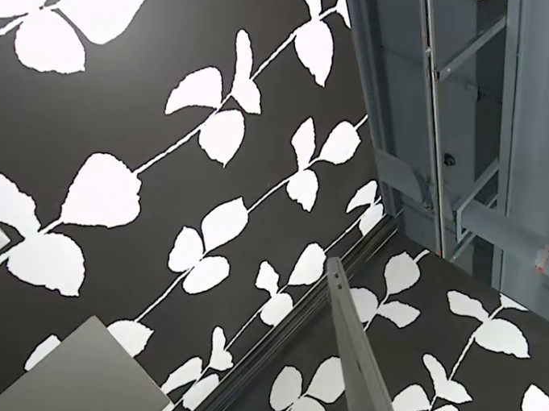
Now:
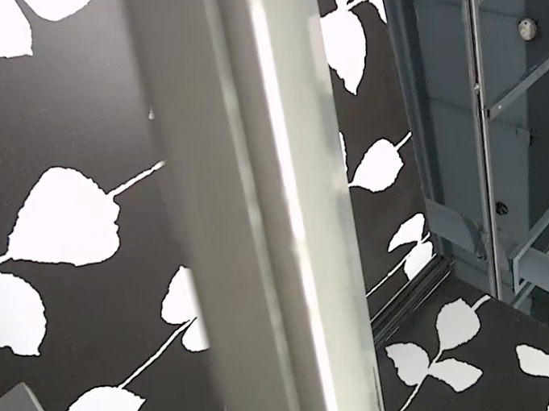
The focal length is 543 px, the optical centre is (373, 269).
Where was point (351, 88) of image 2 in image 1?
[320, 81]
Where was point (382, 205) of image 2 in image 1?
[342, 174]
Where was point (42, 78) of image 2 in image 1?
[90, 87]
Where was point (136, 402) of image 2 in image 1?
[147, 333]
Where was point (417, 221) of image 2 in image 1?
[370, 187]
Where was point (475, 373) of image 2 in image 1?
[414, 313]
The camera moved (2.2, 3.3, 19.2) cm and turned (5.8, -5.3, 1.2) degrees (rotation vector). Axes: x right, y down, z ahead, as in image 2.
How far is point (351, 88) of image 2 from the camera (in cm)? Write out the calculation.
Same point in image 1: (320, 81)
Lens distortion: small, but non-square pixels can throw off triangulation
Depth by eye ~ 71.9 cm
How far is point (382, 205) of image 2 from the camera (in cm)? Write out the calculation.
Same point in image 1: (342, 174)
Lens distortion: small, but non-square pixels can throw off triangulation
Depth by eye ~ 84.7 cm
